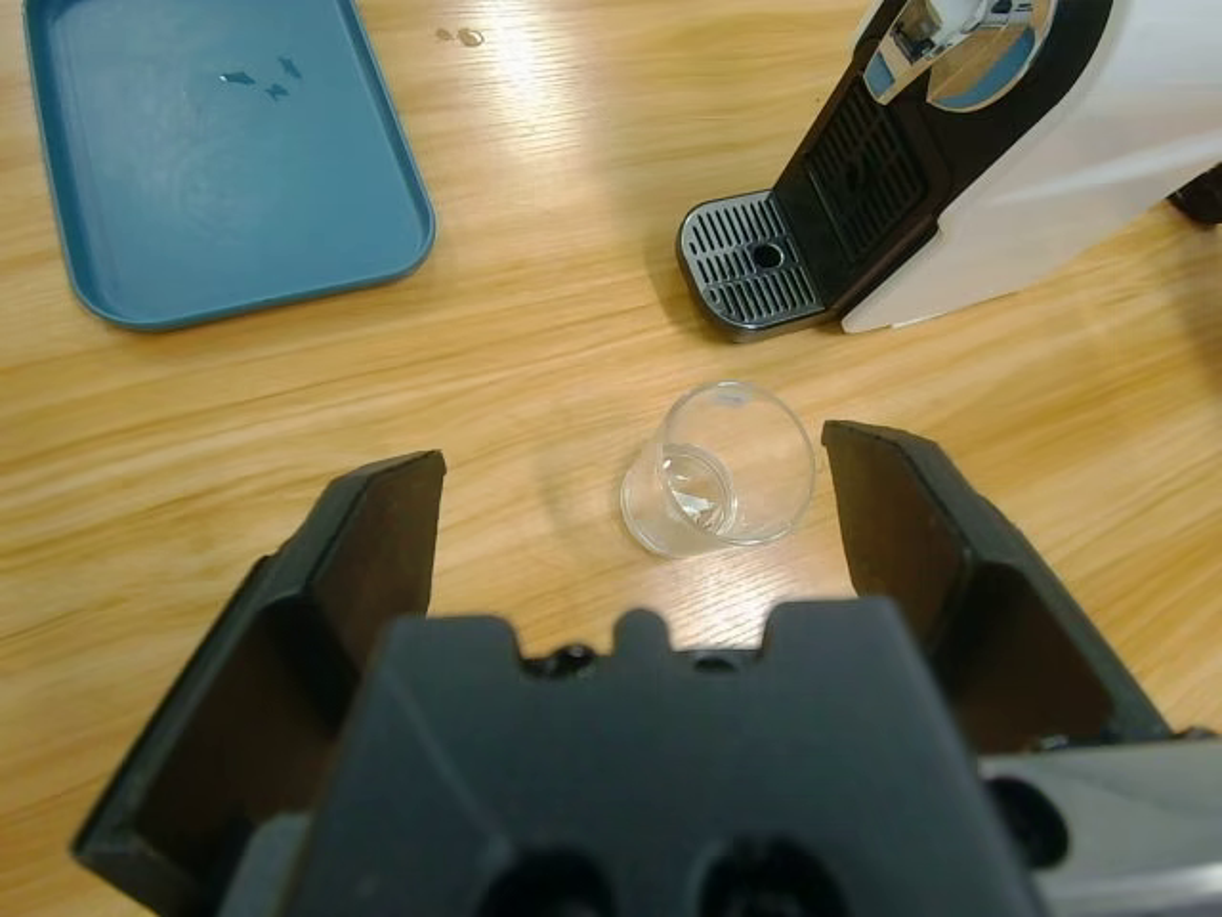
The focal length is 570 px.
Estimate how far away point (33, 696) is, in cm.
22.8
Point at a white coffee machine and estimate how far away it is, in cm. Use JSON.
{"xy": [990, 134], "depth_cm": 22.0}
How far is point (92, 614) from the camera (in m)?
0.240
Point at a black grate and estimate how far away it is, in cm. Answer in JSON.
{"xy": [867, 176], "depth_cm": 27.9}
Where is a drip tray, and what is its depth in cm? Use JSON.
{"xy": [739, 258], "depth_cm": 32.8}
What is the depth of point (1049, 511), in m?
0.373
